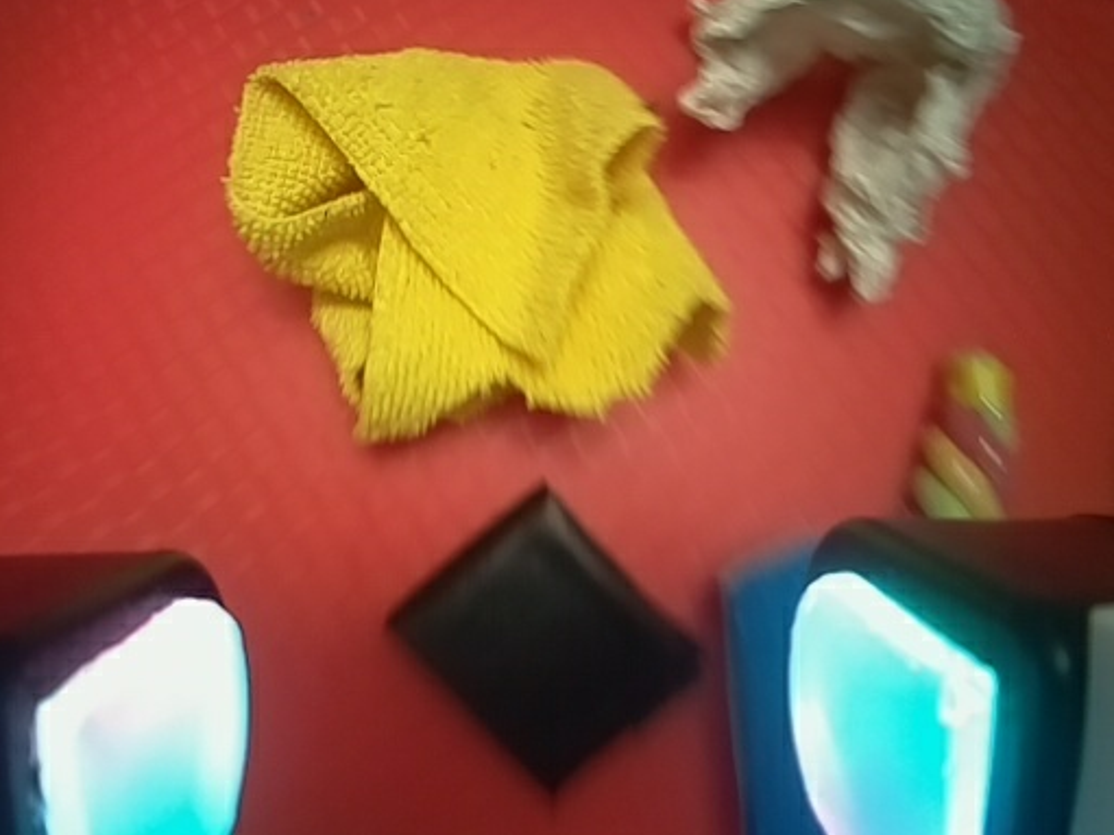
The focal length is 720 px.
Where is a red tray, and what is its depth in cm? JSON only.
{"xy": [68, 369], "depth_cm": 17.6}
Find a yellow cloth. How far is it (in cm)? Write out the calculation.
Pixel: (489, 249)
Edge pixels: (261, 260), (668, 213)
Size in pixels = √((668 - 261)² + (260 - 213)²) = 410 px
Real size ≈ 8.3 cm
Depth = focal length × real size / size in pixels = 720 × 8.3 / 410 = 14.6 cm
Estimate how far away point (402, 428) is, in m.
0.148
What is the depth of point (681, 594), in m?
0.165
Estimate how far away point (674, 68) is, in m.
0.188
